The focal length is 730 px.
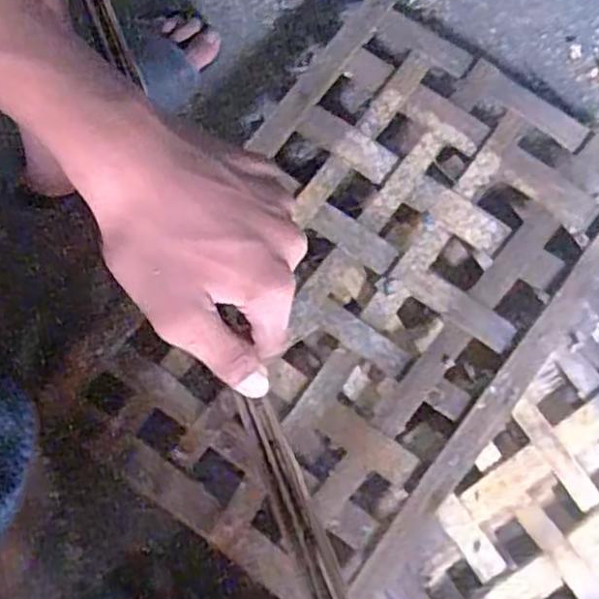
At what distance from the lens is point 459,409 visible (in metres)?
0.713

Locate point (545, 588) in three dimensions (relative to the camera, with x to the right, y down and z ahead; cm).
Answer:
(21.5, 25.4, 72.2)

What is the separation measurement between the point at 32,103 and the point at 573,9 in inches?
27.38

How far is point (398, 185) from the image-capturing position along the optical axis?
28.78 inches

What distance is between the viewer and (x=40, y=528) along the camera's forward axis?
2.278ft

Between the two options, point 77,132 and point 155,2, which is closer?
point 77,132

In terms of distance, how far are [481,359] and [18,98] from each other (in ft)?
1.789

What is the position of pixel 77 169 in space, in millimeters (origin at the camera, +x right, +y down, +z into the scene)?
(-93, -54, 293)

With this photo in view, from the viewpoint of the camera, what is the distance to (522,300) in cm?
72.9

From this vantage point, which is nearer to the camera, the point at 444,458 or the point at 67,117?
the point at 67,117

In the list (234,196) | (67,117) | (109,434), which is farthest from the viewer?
(109,434)

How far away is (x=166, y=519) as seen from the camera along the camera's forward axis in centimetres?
69.8

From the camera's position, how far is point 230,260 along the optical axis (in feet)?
1.044

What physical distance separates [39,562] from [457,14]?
2.289ft

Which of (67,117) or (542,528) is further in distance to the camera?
(542,528)

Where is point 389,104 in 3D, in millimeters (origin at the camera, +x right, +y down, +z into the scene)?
(90, -198, 736)

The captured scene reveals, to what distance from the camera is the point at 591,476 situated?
0.748m

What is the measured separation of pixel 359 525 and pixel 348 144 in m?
0.361

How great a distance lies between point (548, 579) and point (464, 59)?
1.644ft

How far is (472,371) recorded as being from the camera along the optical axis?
73.2 centimetres

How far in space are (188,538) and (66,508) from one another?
0.392 ft

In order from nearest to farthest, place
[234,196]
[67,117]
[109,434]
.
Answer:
[67,117], [234,196], [109,434]

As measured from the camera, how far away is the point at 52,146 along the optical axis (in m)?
0.289
